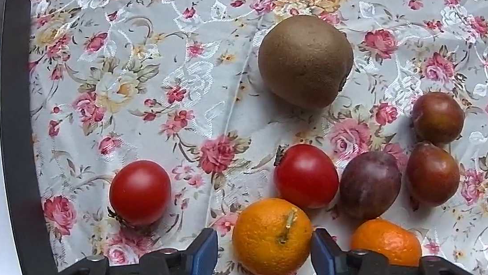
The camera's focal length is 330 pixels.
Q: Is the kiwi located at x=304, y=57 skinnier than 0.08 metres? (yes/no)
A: Yes
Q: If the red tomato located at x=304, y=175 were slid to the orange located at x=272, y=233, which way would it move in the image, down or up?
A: down
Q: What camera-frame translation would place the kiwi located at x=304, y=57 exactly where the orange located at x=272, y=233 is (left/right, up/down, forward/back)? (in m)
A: left 0.017, down 0.087, back 0.013
